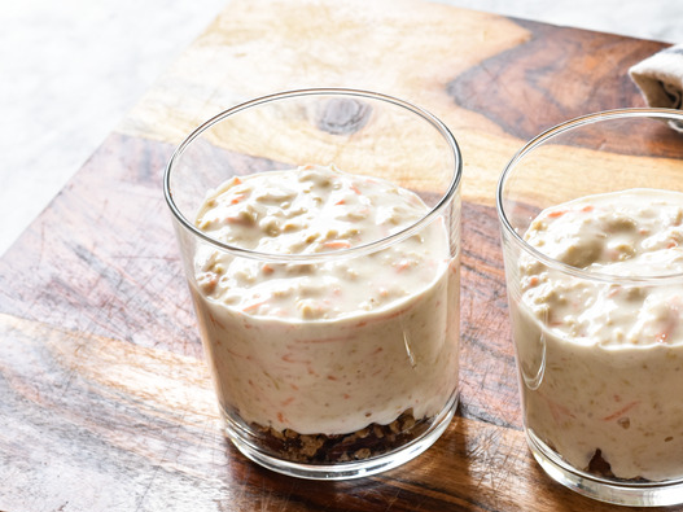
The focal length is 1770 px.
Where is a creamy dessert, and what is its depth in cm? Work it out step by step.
Pixel: (328, 311)
Edge pixels: (271, 171), (382, 451)
Apparent size = sqrt((382 - 271)^2 + (451 - 171)^2) = 301 px
Real size ≈ 8.8 cm
Distance from the camera = focal length * real size / apparent size = 1770 * 8.8 / 301 = 51.7 cm
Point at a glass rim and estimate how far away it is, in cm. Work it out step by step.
Pixel: (331, 253)
Edge pixels: (162, 188), (460, 167)
Apparent size = sqrt((460 - 162)^2 + (188 - 167)^2) = 299 px
Real size ≈ 8.4 cm
Distance from the camera = focal length * real size / apparent size = 1770 * 8.4 / 299 = 49.7 cm
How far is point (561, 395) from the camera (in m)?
0.507
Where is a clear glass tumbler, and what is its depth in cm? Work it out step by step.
Pixel: (646, 300)
Edge pixels: (646, 109), (646, 502)
Apparent size = 502 - 109 = 393 px
Real size ≈ 11.3 cm
Distance from the camera = focal length * real size / apparent size = 1770 * 11.3 / 393 = 50.9 cm
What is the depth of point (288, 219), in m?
0.528
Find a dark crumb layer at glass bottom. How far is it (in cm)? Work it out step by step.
Pixel: (340, 442)
Edge pixels: (261, 447), (427, 430)
Apparent size = sqrt((427 - 261)^2 + (447 - 430)^2) = 167 px
Real size ≈ 5.0 cm
Distance from the camera = focal length * real size / apparent size = 1770 * 5.0 / 167 = 53.0 cm
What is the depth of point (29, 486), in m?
0.537
